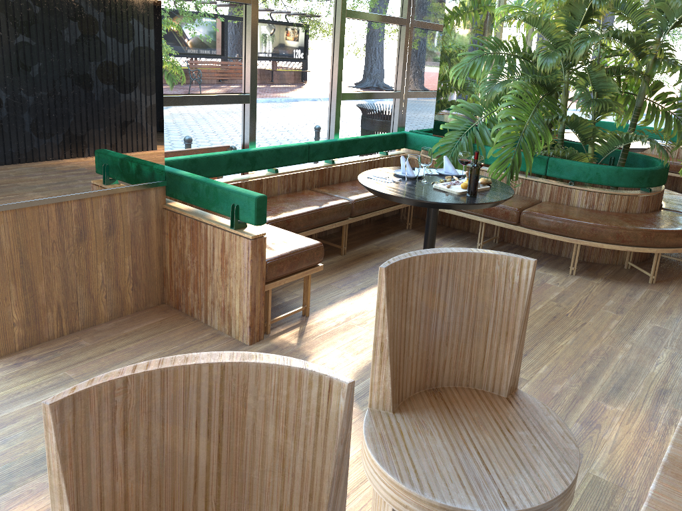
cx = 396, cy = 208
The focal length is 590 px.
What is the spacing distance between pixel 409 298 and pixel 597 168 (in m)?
3.74

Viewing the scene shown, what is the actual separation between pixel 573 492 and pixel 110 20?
2.99 metres

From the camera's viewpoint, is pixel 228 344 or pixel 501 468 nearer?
pixel 501 468

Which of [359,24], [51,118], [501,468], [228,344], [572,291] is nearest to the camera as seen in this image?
[501,468]

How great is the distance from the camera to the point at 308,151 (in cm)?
481

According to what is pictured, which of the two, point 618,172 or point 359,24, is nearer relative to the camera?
point 618,172

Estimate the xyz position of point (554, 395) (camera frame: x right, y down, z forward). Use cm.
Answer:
(80, 96, 302)

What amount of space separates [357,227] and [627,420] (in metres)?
3.15

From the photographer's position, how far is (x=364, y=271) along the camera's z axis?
4.47 metres

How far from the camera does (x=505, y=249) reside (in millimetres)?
5255

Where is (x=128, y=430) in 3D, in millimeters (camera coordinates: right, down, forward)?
(-427, 355, 942)

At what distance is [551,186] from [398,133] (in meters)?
1.58

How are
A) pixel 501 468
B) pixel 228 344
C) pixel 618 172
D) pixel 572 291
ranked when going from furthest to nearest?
pixel 618 172, pixel 572 291, pixel 228 344, pixel 501 468

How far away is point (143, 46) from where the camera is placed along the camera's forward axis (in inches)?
126

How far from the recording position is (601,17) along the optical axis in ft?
17.5

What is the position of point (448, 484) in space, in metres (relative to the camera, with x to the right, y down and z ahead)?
(0.12, 0.62, 1.32)

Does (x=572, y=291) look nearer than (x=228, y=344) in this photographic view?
No

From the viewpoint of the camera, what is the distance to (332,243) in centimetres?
483

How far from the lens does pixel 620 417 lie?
2877 millimetres

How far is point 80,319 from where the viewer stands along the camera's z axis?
3.25 metres

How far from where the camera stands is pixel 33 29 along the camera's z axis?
108 inches

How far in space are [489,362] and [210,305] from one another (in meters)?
2.17

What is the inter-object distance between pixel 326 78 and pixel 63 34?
244 cm
